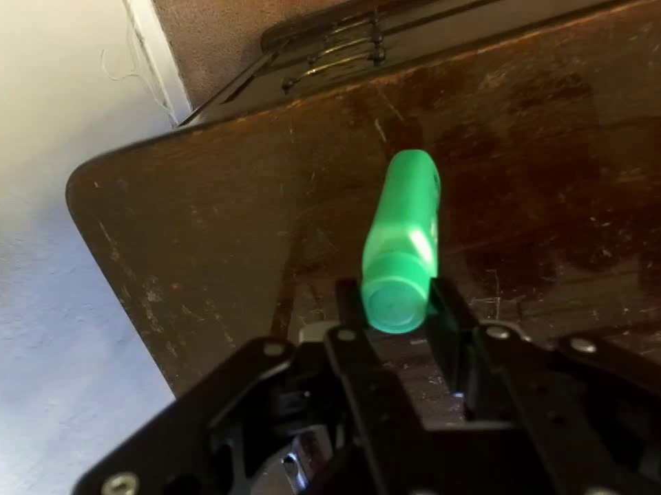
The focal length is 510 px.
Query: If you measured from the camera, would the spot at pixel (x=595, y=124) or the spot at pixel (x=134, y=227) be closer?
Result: The spot at pixel (x=595, y=124)
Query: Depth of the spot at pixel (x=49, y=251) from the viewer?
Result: ~61.4 cm
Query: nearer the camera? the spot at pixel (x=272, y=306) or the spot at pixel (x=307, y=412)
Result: The spot at pixel (x=307, y=412)
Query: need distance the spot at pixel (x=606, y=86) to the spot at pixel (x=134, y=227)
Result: ~27.3 cm
